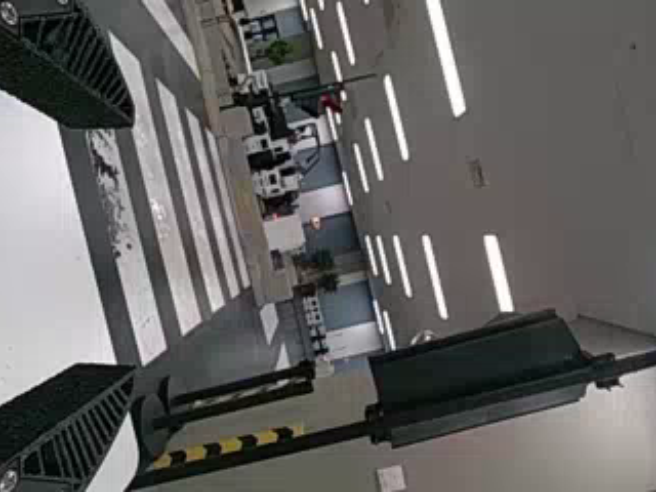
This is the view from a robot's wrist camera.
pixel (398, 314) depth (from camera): 1070.7 centimetres
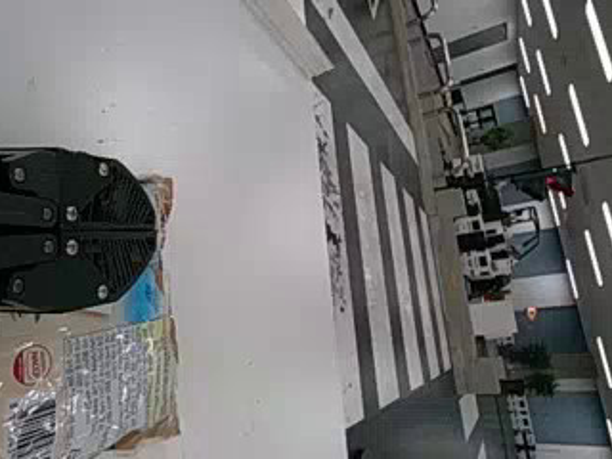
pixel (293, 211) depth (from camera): 53.2 centimetres
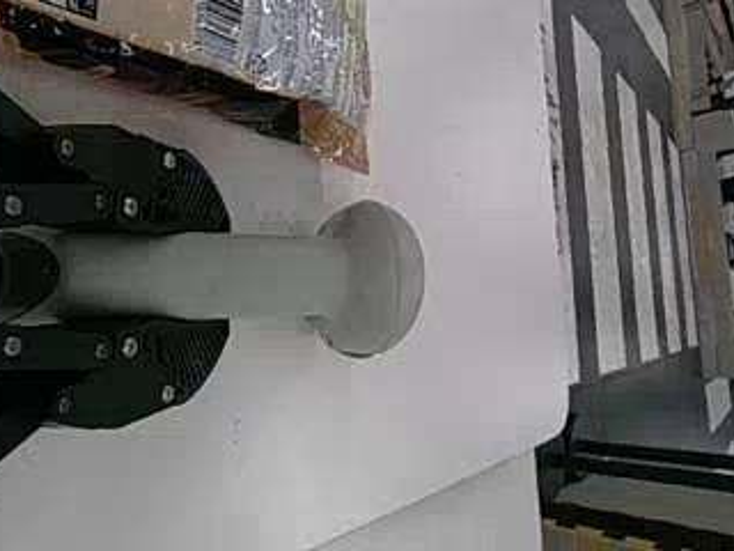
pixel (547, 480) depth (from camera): 213.7 centimetres
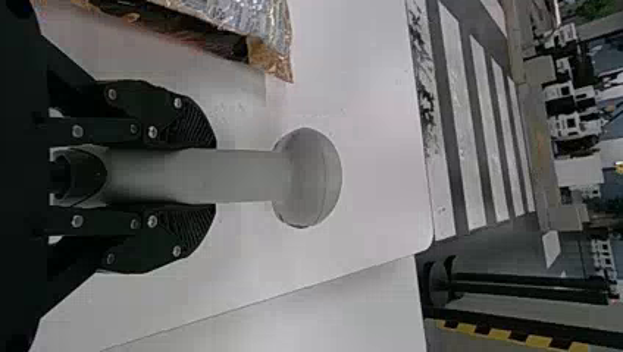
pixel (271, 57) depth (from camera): 28.1 centimetres
